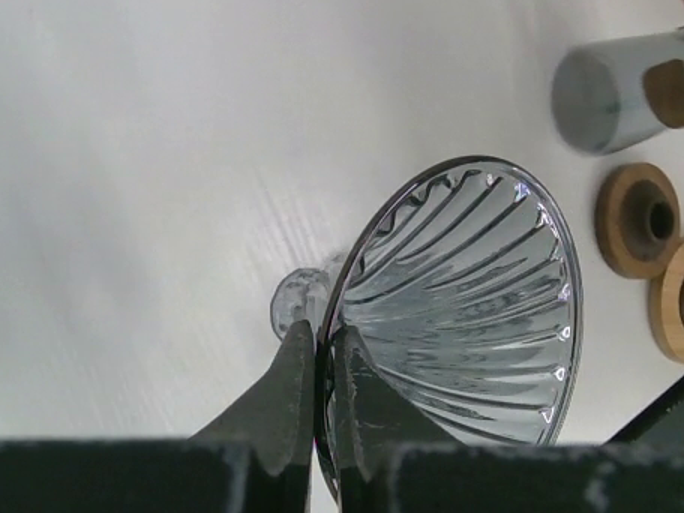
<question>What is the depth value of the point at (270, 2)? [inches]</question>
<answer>~13.7 in</answer>
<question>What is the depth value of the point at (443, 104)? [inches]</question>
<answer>~16.1 in</answer>
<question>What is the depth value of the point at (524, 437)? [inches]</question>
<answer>~7.3 in</answer>
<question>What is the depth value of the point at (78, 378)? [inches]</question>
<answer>~11.6 in</answer>
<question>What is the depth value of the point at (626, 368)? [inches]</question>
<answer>~19.9 in</answer>
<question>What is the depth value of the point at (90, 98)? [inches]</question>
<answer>~11.8 in</answer>
